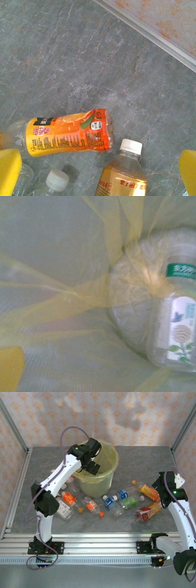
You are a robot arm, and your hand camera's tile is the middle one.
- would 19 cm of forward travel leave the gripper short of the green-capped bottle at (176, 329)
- nope
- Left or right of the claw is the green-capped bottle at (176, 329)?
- right
